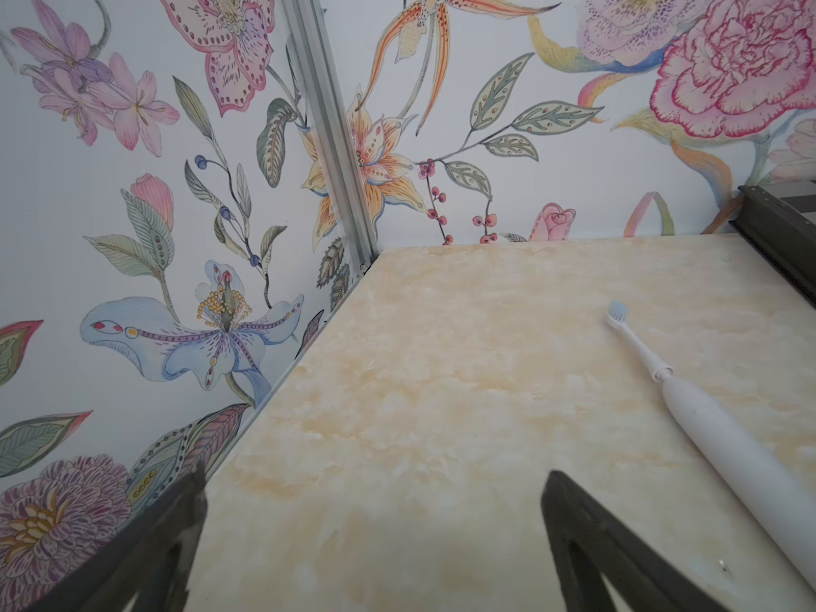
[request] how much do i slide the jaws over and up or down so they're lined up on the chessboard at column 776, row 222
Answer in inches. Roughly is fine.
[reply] Approximately 14 inches to the right and 0 inches up.
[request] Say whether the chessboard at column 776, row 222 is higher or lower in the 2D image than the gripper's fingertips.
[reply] In the 2D image, the chessboard at column 776, row 222 appears higher than the gripper's fingertips.
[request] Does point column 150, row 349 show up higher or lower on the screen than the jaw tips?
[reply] Point column 150, row 349 is higher in the 2D image.
